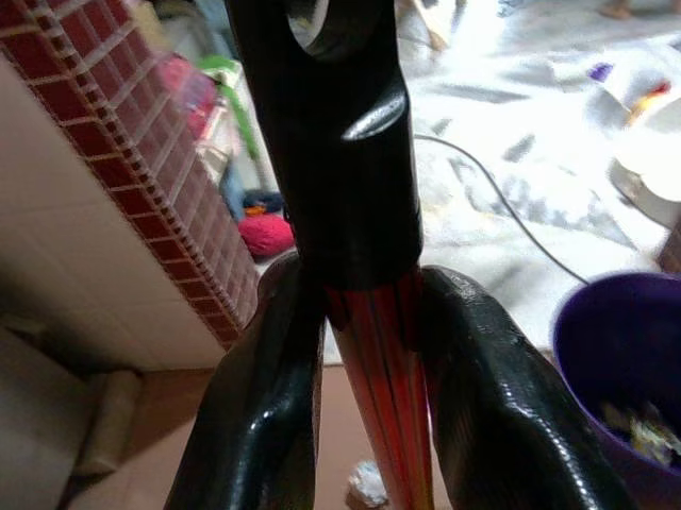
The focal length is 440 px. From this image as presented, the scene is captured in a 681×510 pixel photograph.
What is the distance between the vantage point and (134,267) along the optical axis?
72.5 centimetres

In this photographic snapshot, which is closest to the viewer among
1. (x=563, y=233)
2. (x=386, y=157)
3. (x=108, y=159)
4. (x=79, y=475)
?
(x=386, y=157)

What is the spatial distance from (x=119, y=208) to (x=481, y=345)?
65.8 centimetres

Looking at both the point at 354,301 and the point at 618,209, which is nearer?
the point at 354,301

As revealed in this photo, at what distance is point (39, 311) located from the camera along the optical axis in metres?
0.842

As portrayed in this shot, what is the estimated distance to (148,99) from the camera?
618mm

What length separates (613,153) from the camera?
120.1 centimetres

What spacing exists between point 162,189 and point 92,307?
14.56 inches

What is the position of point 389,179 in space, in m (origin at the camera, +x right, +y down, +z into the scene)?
(0.007, -0.011, 0.063)

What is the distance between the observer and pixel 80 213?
0.633m

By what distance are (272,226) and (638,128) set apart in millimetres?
1044

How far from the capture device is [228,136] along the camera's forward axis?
1.012 m

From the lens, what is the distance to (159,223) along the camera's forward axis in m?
0.640

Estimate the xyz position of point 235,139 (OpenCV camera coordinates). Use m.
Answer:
(-0.261, -0.268, 1.028)

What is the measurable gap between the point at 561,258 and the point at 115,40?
3.176ft

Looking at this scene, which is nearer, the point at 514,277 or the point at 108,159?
the point at 108,159

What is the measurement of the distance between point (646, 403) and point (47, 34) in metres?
0.998

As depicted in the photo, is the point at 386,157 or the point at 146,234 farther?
the point at 146,234

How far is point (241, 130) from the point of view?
3.457ft

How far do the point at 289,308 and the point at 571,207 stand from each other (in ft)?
3.915

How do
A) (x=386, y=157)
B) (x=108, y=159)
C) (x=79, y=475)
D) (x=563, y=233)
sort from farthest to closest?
(x=563, y=233)
(x=79, y=475)
(x=108, y=159)
(x=386, y=157)

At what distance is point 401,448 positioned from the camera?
113 millimetres

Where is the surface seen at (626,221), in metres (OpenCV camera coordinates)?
(0.685, -0.073, 1.039)
